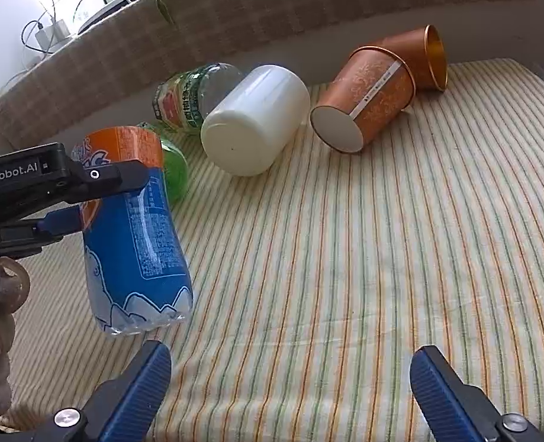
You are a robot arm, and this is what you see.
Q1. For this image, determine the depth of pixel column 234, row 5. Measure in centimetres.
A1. Close to 42.3 cm.

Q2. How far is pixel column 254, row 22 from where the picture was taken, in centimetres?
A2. It's 43.8 cm away.

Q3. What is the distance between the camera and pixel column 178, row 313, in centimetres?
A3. Looks like 19.4 cm.

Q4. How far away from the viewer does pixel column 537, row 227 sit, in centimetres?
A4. The camera is 18.5 cm from pixel column 537, row 227.

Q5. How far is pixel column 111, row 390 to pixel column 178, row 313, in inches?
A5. Looks like 4.5 in.

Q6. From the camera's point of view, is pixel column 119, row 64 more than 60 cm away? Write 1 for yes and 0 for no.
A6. 0

